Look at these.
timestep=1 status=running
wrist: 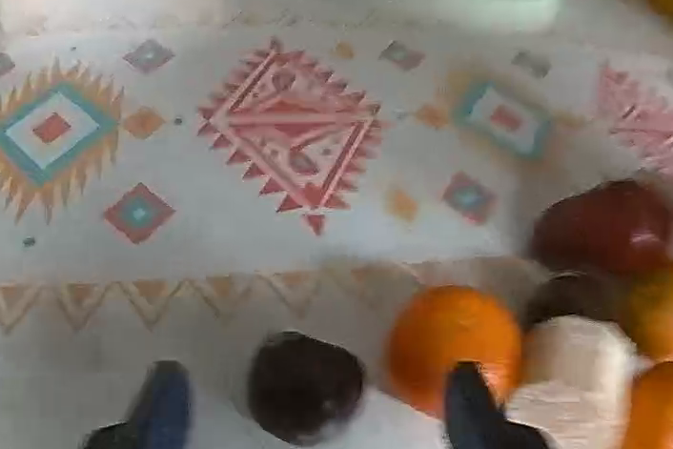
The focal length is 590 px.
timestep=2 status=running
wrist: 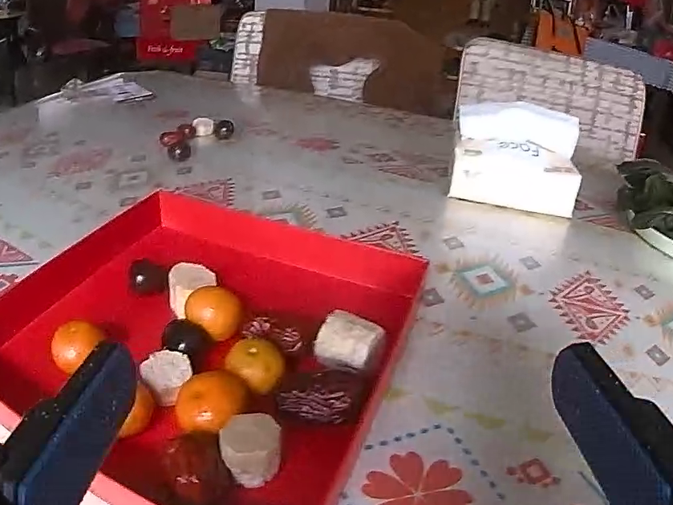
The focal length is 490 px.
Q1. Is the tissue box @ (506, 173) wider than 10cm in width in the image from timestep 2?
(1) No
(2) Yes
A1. 1

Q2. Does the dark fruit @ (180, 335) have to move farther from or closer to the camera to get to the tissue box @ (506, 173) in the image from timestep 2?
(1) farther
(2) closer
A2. 1

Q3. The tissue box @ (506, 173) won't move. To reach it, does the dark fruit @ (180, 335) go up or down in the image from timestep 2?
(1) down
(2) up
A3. 2

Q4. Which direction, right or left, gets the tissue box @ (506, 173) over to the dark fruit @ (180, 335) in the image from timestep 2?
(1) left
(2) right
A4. 1

